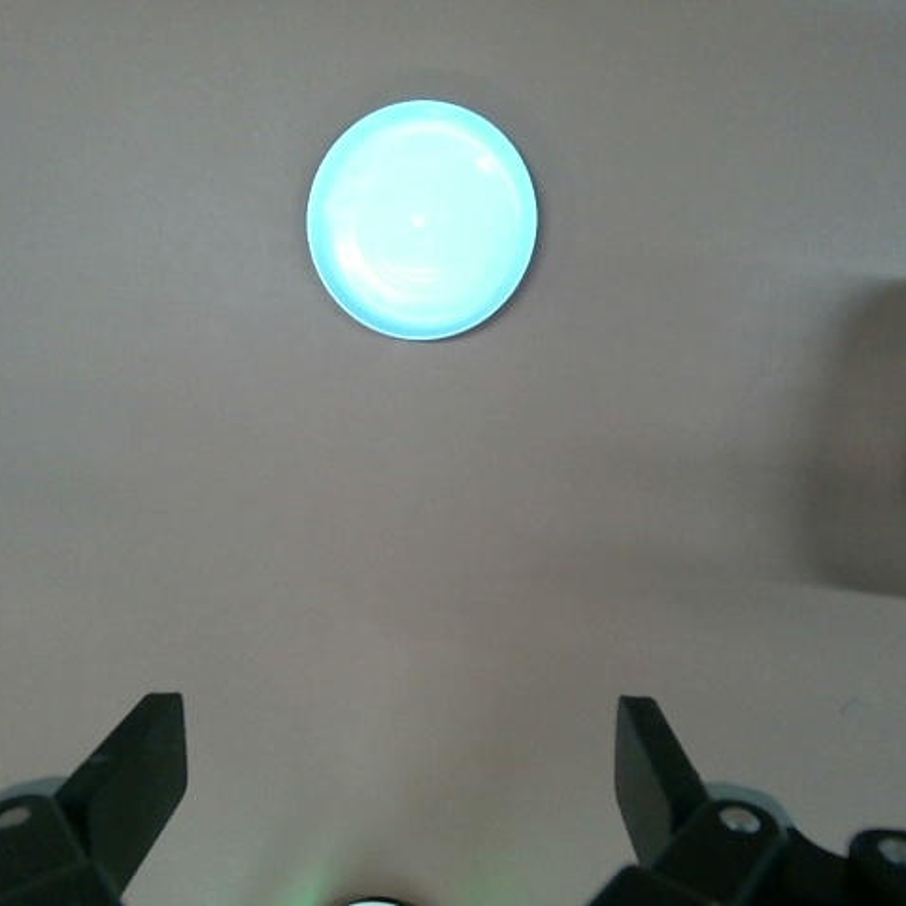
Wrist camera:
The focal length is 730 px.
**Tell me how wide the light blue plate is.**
186 mm

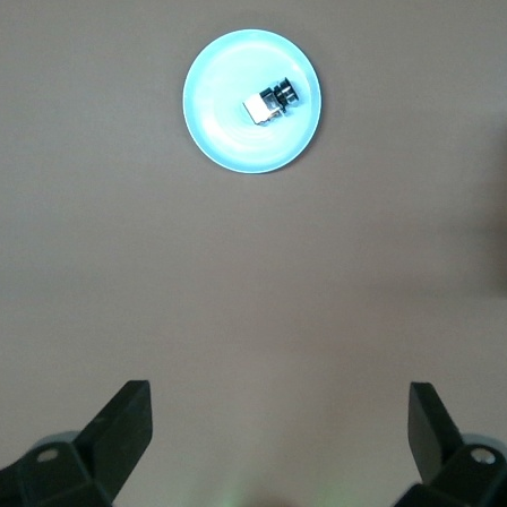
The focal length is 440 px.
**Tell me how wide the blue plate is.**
184 mm

